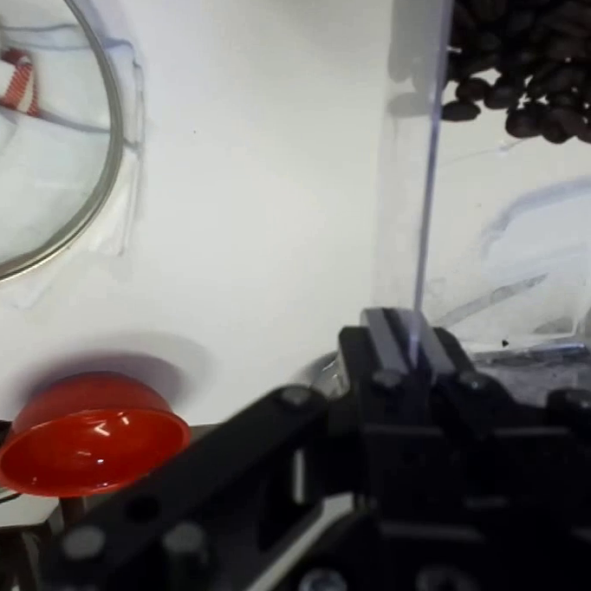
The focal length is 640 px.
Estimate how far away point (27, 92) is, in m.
0.312
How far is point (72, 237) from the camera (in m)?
0.387
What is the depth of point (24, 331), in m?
0.476
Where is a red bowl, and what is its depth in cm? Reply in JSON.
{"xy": [97, 431], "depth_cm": 59.6}
